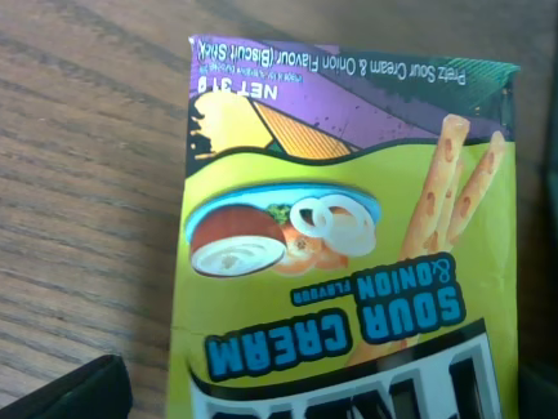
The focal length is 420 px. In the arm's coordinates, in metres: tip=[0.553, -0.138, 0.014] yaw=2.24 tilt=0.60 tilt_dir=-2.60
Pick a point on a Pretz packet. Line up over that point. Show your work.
Pretz packet: at (344, 333)
Spot straight below the gripper: (313, 381)
Offset right in the picture ≈ 0.005 m
Offset up in the picture ≈ 0.013 m
Picture right, in the arm's axes = (cos(yaw), sin(yaw)) = (cos(2.24), sin(2.24)) = (-0.620, 0.784)
Picture up, in the arm's axes = (-sin(yaw), cos(yaw)) = (-0.784, -0.620)
Move = offset right · picture right + offset up · picture up = 0.005 · (-0.620, 0.784) + 0.013 · (-0.784, -0.620) = (-0.013, -0.004) m
Goal = tip + move = (0.553, -0.138) + (-0.013, -0.004) = (0.540, -0.142) m
Length of the move = √((-0.013)² + (-0.004)²) = 0.014 m
Lined up to begin with (within 0.02 m)? 0.014 < 0.02, so yes
